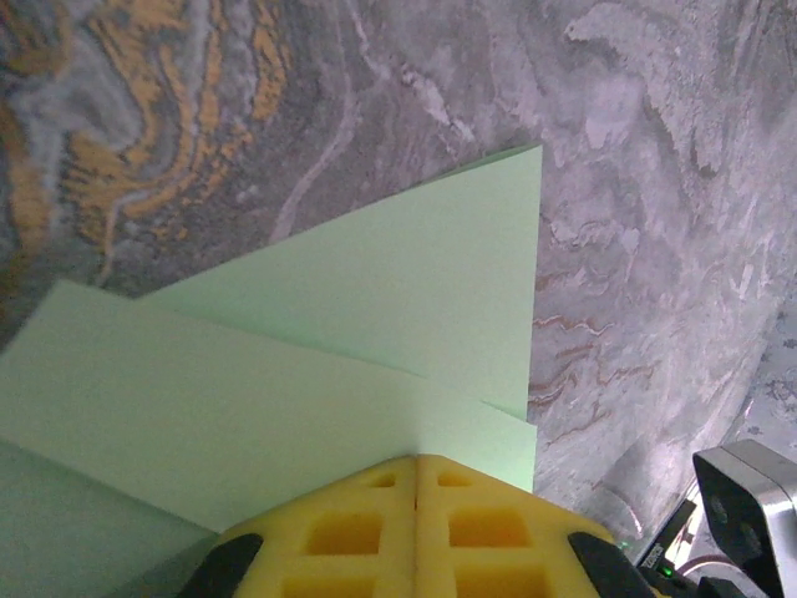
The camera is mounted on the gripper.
the paper at (374, 324) relative to gripper: Left: 0.6 cm; up: 3.7 cm; back: 0.5 cm.
